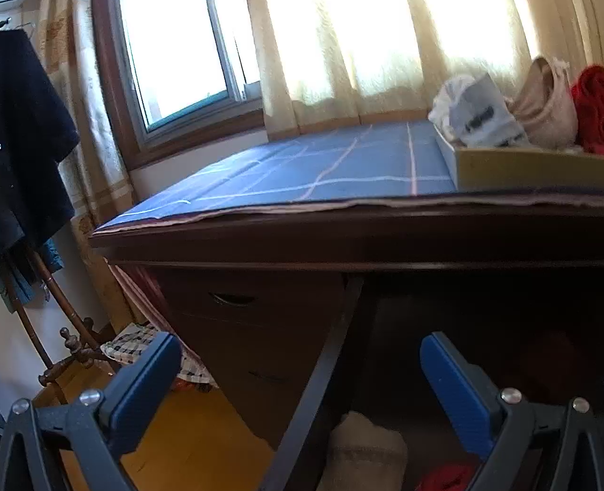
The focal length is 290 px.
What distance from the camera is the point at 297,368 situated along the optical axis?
15.55 inches

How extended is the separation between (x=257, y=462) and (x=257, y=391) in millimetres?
403

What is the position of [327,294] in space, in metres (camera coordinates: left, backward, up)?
(-0.026, -0.294, -0.050)

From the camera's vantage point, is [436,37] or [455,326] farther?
[436,37]

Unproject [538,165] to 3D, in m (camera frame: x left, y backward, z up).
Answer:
(-0.159, -0.141, 0.054)

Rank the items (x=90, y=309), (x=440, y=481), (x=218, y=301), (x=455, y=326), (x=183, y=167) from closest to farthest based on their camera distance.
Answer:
(x=440, y=481) → (x=455, y=326) → (x=218, y=301) → (x=183, y=167) → (x=90, y=309)

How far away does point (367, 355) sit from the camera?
0.858ft

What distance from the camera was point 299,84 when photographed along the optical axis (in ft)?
2.28

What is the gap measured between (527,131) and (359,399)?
28.9 cm

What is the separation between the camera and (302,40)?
2.014 feet

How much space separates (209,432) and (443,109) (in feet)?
3.38

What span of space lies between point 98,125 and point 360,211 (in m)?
1.29

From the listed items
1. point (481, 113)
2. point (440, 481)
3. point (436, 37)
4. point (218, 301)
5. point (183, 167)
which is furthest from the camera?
point (183, 167)

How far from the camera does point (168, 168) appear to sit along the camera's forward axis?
3.479 feet

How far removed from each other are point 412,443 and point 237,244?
0.22 metres

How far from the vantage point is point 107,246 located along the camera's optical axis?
1.139 feet

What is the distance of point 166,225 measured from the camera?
10.86 inches

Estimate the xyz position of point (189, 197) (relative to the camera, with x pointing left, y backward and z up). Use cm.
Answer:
(14.2, -34.2, 6.1)

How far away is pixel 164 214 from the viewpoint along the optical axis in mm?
288

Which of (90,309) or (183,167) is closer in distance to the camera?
(183,167)

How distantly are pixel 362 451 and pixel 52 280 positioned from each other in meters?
1.15

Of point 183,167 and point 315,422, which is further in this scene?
point 183,167

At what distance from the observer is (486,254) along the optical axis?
0.18 m
